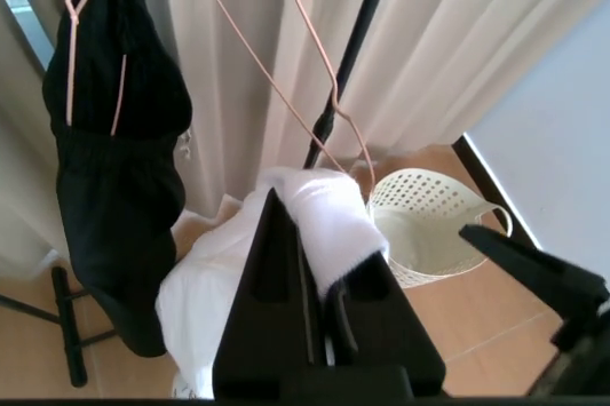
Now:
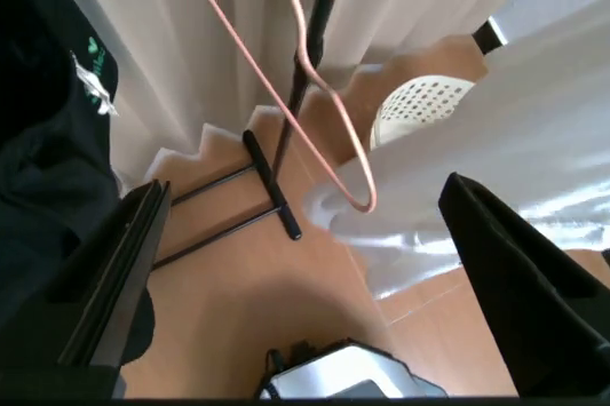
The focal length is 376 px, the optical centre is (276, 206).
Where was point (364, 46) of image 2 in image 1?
[364, 139]
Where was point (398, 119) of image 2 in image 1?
[390, 205]
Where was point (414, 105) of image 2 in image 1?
[403, 194]
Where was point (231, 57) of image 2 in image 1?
[261, 135]
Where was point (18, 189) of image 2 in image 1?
[155, 169]
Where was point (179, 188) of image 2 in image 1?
hidden
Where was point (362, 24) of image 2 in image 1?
[362, 124]
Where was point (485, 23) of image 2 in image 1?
[461, 138]
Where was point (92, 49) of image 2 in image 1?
hidden
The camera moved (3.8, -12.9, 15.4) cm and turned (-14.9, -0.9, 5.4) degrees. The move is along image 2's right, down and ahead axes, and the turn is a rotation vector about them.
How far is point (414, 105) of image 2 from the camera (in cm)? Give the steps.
Match in image 1: (403, 194)
Lens distortion: small
Without the rotation = (403, 194) rotated by (14.9, 0.9, -5.4) degrees = (409, 80)
Parallax in y = 80 - 105 = -25 px
Pixels from centre = 80 - 206 = -126 px
Depth = (focal length * move down - pixels from centre * move ahead) / parallax = (376 * (-12.9) - (-126) * 15.4) / (-25) = (-4850.4 - (-1940.4)) / (-25) = -2910 / (-25) = 116.4 cm
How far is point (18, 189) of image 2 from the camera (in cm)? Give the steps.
Match in image 1: (155, 169)
Lens distortion: small
Without the rotation = (155, 169) rotated by (14.9, 0.9, -5.4) degrees = (147, 78)
Parallax in x = 147 - 18 = 129 px
Pixels from centre = 147 - 276 = -129 px
Depth = (focal length * move right - pixels from centre * move ahead) / parallax = (376 * 3.8 - (-129) * 15.4) / 129 = (1428.8 - (-1986.6)) / 129 = 3415.4 / 129 = 26.5 cm
